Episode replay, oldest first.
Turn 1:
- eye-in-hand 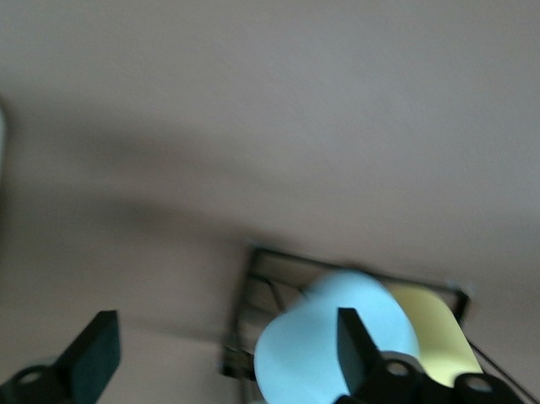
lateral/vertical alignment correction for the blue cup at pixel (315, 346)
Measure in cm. 4.3 cm right and 3.0 cm down
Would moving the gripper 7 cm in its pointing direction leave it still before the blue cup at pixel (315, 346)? nope
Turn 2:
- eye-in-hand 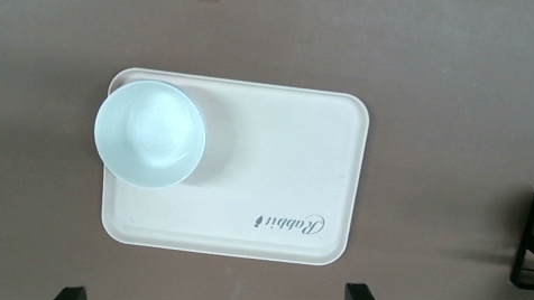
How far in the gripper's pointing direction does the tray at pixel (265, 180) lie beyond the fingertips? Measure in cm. 36.7 cm
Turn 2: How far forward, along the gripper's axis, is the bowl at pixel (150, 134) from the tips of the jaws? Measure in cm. 34.6 cm
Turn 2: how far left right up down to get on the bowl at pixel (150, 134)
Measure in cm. 10.1 cm left and 2.5 cm up
